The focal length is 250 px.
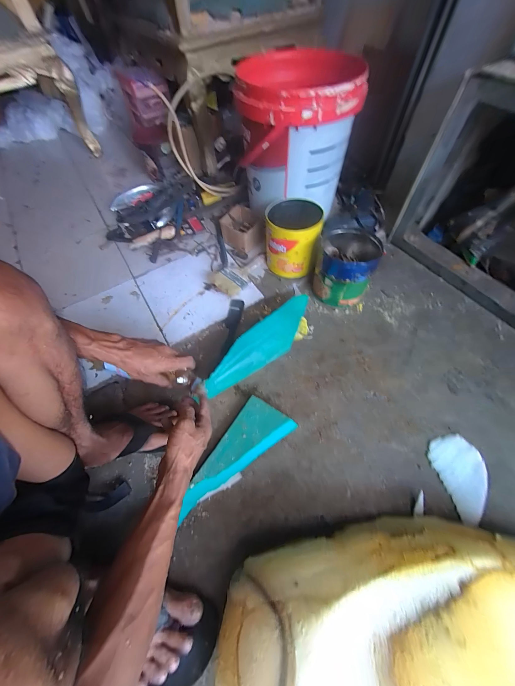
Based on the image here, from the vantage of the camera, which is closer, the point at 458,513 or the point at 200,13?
the point at 458,513

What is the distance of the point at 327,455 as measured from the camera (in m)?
0.506

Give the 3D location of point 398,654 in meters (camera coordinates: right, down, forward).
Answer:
(0.168, 0.370, 0.296)

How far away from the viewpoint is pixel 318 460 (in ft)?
1.648

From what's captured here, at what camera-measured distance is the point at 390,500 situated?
1.499ft

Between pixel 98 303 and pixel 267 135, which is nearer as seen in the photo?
pixel 267 135

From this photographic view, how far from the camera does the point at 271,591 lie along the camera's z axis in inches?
12.72

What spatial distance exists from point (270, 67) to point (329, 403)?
90.5 cm

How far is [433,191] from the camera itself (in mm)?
704

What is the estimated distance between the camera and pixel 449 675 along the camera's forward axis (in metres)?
0.287

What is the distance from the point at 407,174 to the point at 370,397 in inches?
31.54

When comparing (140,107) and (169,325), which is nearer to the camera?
(169,325)

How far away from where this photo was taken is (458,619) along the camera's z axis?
1.027 feet

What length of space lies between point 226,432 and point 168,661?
12.57 inches

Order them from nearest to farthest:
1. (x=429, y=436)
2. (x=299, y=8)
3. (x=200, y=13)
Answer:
(x=429, y=436), (x=200, y=13), (x=299, y=8)

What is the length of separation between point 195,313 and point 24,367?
0.457m

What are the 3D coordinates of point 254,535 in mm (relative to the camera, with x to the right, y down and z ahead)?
(-5, 348, 451)

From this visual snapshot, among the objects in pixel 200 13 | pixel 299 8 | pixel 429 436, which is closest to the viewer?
pixel 429 436

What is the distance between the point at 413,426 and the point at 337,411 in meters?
0.158

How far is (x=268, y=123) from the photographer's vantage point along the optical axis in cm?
55.1

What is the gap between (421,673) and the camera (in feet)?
0.938

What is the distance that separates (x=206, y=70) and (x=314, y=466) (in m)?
1.172

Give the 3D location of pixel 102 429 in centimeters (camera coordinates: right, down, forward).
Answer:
(-30.1, 16.9, 48.6)
